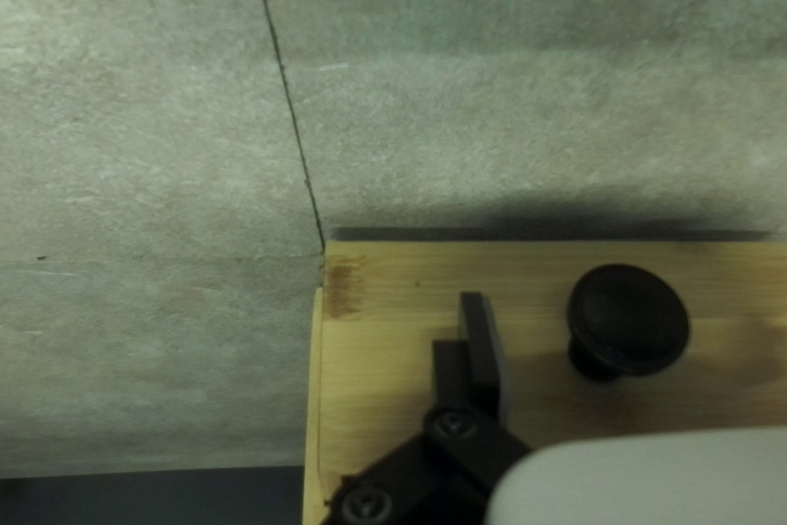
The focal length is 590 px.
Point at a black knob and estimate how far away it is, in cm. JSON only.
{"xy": [627, 314], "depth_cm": 15.6}
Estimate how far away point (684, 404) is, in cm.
16.1
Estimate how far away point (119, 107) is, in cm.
14.1
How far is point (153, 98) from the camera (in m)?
0.140
